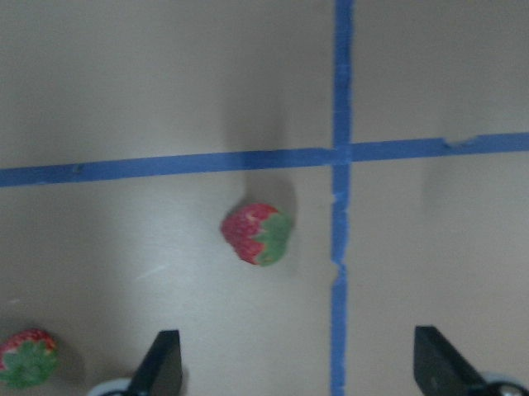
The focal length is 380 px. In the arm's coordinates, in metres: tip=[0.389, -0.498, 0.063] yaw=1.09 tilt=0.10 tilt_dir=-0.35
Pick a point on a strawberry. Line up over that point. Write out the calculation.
Strawberry: pixel (256, 230)
Spot straight below the gripper: (286, 278)
Gap right in the picture ≈ -0.015 m
Gap up in the picture ≈ 0.037 m
Picture right, in the arm's axes = (cos(yaw), sin(yaw)) = (cos(1.09), sin(1.09)) = (0.462, 0.887)
Picture up, in the arm's axes = (-sin(yaw), cos(yaw)) = (-0.887, 0.462)
Move = gap right × picture right + gap up × picture up = -0.015 × (0.462, 0.887) + 0.037 × (-0.887, 0.462) = (-0.040, 0.004) m
Goal = tip + move = (0.389, -0.498) + (-0.040, 0.004) = (0.349, -0.494) m
Length of the move = √((-0.040)² + 0.004²) = 0.040 m
Lined up already (within 0.02 m)? 0.040 ≥ 0.02, so no
